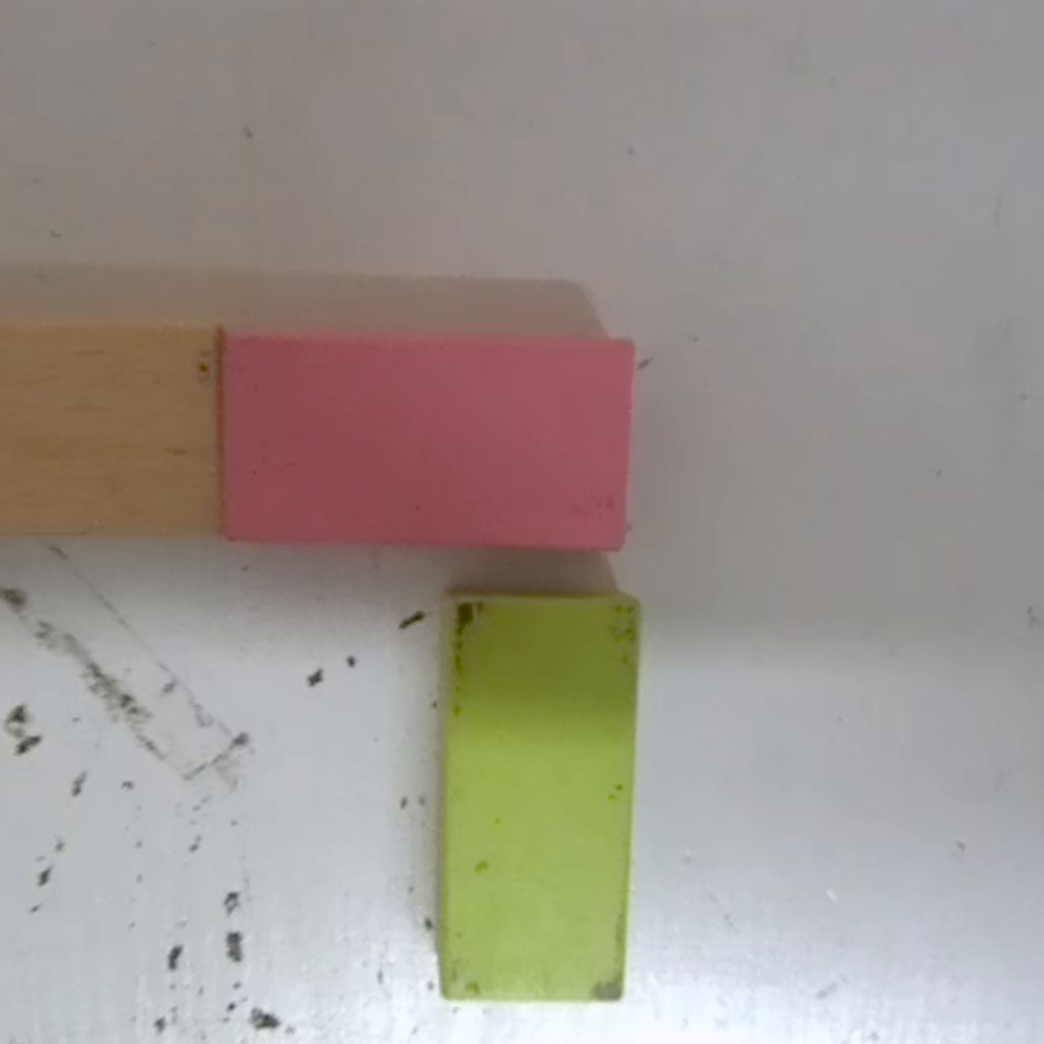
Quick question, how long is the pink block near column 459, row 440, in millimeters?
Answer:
59 mm
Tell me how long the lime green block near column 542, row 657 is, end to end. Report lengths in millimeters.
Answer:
59 mm
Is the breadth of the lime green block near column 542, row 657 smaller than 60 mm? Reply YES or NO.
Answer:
YES
